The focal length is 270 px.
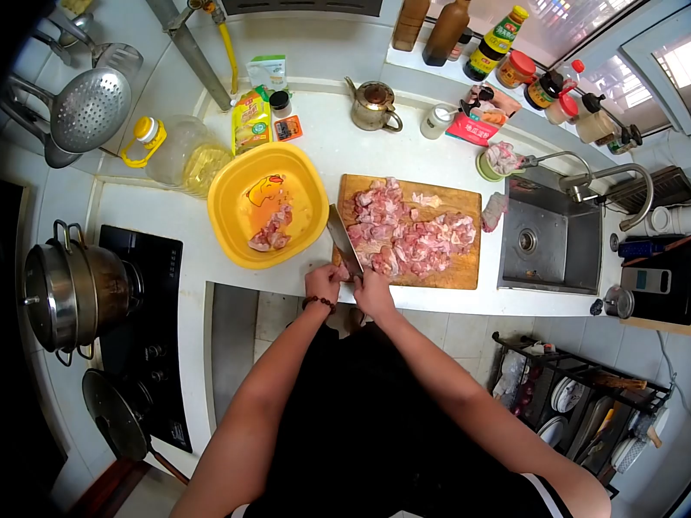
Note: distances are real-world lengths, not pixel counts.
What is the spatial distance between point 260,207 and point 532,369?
1522 millimetres

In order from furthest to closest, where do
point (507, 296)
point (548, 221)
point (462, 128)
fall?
point (548, 221), point (507, 296), point (462, 128)

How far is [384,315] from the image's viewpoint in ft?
1.64

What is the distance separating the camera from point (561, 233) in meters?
0.90

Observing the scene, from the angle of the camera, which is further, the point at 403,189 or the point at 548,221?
the point at 548,221

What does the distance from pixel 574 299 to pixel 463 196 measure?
0.60 meters

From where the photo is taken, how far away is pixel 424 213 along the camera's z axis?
2.159ft

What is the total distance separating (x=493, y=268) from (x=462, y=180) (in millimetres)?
277

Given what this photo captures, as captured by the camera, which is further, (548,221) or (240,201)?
(548,221)

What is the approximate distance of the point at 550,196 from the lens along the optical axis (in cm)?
84.0

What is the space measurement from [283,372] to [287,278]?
31.0 cm

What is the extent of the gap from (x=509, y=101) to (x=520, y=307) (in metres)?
0.62

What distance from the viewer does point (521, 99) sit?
20.80 inches

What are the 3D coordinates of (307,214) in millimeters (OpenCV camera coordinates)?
(-98, -112, 666)

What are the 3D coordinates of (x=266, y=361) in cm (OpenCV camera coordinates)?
(-13.2, 16.6, 40.0)

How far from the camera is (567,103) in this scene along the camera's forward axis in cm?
43.0

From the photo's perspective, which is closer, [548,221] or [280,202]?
[280,202]

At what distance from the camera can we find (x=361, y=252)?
0.65 m

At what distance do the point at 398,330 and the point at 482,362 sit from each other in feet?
4.59

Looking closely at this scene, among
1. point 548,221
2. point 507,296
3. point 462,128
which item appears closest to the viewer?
point 462,128

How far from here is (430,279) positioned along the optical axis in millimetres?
659

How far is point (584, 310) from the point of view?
68.7 cm

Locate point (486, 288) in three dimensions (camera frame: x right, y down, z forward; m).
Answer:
(0.413, 0.089, 0.702)
